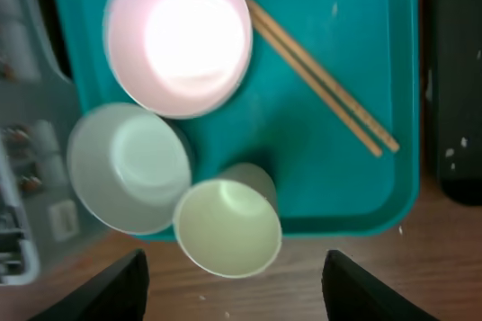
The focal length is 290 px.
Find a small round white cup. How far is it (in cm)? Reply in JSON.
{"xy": [228, 228], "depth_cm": 24.6}
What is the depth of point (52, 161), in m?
0.262
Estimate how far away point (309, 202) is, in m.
0.277
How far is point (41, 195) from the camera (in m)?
0.244
